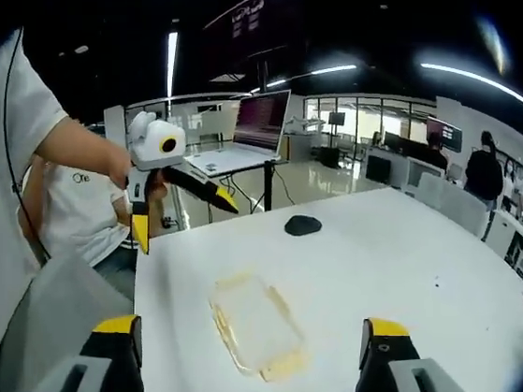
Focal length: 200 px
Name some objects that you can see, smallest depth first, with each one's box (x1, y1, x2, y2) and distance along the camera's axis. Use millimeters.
1. clear plastic tray: [210, 274, 305, 381], 270 mm
2. laptop: [185, 91, 290, 177], 696 mm
3. black monitor: [384, 132, 402, 152], 3304 mm
4. black monitor: [328, 112, 345, 126], 4153 mm
5. gray chair: [356, 138, 371, 160], 4475 mm
6. gray chair: [337, 135, 355, 155], 4873 mm

